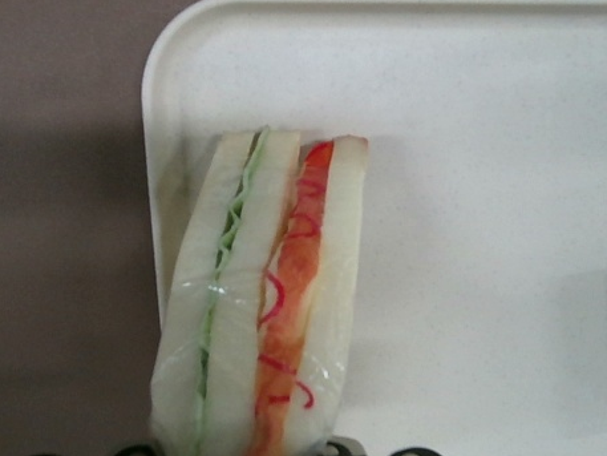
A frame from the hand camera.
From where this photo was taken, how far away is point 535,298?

20.6 cm

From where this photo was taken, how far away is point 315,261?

12.5 cm

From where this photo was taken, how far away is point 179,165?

18.7 cm

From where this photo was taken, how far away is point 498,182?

19.4 cm

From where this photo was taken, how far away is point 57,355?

20.7 cm

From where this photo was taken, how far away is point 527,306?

20.7 cm

